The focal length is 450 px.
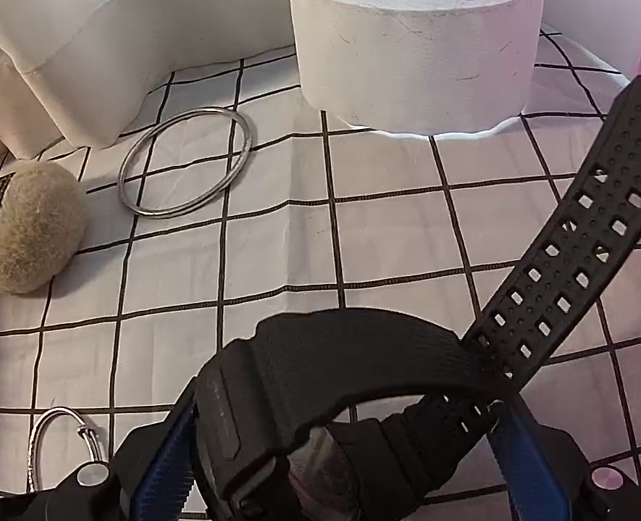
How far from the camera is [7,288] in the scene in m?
0.175

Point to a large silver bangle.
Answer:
[185, 164]

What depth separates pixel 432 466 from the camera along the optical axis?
10.1cm

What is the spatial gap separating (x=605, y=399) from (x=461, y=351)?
0.080 metres

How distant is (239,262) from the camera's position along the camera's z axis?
0.176 metres

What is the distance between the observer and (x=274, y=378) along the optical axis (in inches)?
3.03

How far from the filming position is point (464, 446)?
0.325 ft

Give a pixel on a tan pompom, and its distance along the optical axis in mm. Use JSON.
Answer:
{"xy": [25, 229], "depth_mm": 166}

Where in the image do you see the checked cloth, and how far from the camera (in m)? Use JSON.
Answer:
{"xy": [384, 236], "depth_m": 0.173}

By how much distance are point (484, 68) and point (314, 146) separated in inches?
3.29

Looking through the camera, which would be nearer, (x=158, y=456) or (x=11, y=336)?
(x=158, y=456)

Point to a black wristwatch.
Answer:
[304, 439]

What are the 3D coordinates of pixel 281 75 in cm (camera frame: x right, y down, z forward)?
(-2.3, -10.4, 23.7)

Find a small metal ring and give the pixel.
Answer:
[61,439]

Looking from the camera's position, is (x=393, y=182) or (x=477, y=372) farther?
(x=393, y=182)

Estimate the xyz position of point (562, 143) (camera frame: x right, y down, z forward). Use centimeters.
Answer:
(11.3, -5.6, 18.3)

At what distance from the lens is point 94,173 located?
0.743 feet

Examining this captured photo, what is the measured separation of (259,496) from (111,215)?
0.577 feet

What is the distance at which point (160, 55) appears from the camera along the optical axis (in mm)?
247

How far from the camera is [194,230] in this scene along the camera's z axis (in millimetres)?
189

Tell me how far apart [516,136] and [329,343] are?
6.18 inches

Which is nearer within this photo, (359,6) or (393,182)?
(359,6)
